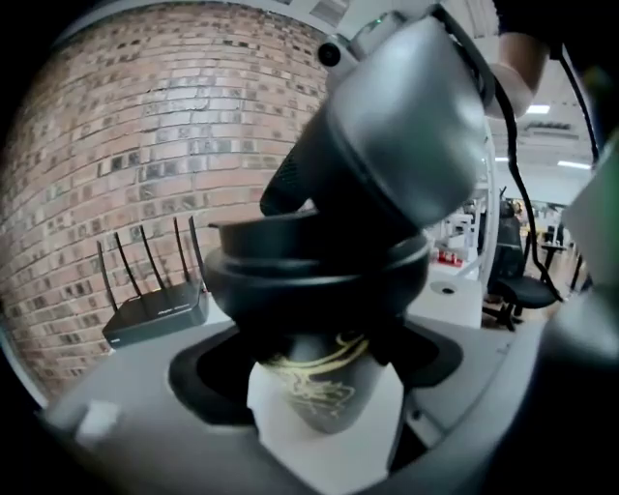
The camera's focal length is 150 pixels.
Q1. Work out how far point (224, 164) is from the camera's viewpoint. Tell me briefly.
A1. 40.8 cm, roughly.

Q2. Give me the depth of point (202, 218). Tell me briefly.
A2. 39.8 cm from the camera.

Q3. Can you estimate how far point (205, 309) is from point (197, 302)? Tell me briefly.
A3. It's about 3.8 cm.

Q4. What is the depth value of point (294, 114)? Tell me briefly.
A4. Somewhere near 50.2 cm.

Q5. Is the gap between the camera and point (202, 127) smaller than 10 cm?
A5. no

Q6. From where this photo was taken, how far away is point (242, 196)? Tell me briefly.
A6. It's about 46.0 cm away.

